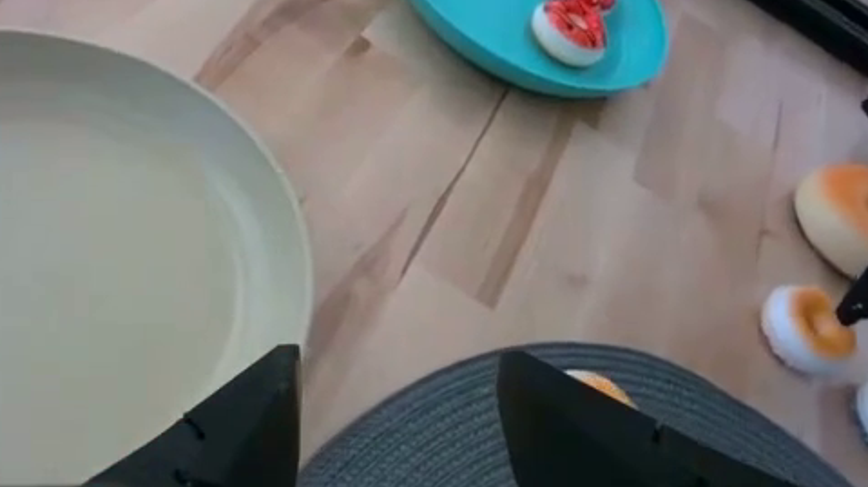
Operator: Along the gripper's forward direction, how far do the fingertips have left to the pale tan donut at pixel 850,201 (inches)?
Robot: 10.0 inches
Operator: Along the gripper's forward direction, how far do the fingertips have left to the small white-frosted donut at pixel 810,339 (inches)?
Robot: 7.0 inches
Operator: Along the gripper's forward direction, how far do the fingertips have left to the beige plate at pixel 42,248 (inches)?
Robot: 4.3 inches
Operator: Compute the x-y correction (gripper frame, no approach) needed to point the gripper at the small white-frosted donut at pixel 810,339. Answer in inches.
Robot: right 8.9 inches and down 3.2 inches
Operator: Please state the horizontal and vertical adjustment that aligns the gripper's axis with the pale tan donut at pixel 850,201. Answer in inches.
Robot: right 11.6 inches and down 1.0 inches
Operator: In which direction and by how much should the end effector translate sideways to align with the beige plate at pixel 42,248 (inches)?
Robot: left 5.0 inches
